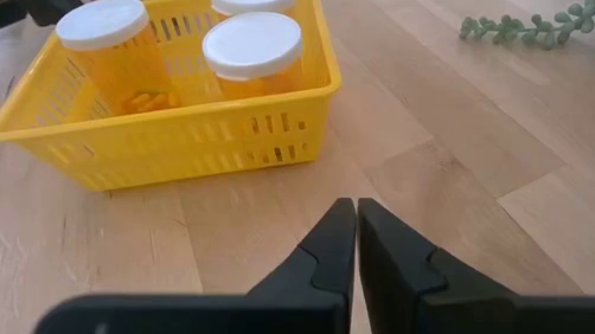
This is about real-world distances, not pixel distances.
point x=376, y=185 distance from point x=179, y=33 = 16.0 centimetres.
distance between point x=452, y=174 and point x=6, y=71 = 34.1 centimetres.
point x=402, y=188/point x=179, y=33 farther from lens = Point x=179, y=33.
point x=6, y=71 distance to camera = 31.5 centimetres.
point x=452, y=174 depth (from camera) = 19.9 centimetres.
point x=376, y=185 camera range = 20.0 centimetres.
point-to-point distance point x=402, y=188–point x=59, y=103 = 18.4 centimetres.
sensor-to-point x=59, y=103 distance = 20.7 centimetres.
